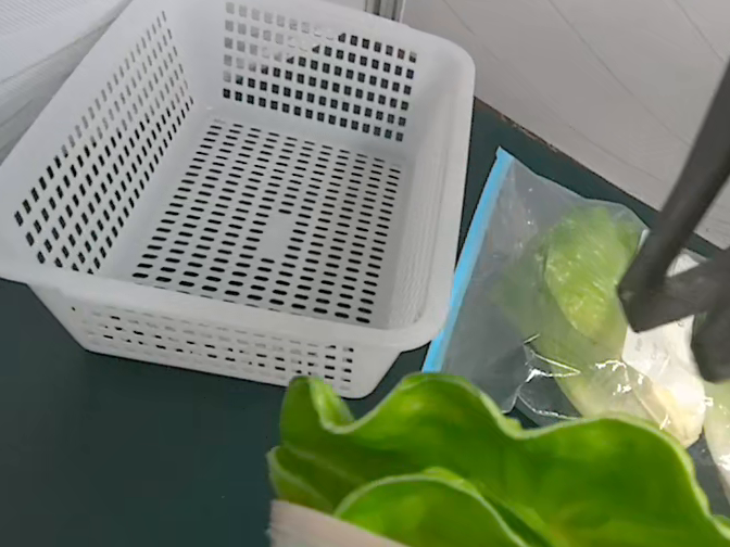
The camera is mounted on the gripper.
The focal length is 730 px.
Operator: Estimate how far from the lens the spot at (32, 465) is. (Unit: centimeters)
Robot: about 46.4 centimeters
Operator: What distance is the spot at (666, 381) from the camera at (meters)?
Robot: about 0.445 meters
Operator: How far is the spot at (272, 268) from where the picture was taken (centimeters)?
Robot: about 58.9 centimeters
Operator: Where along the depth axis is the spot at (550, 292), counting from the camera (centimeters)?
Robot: about 48.7 centimeters
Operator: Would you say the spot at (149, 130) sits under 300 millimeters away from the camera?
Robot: no
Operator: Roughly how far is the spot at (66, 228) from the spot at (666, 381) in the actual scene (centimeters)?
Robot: about 39.7 centimeters
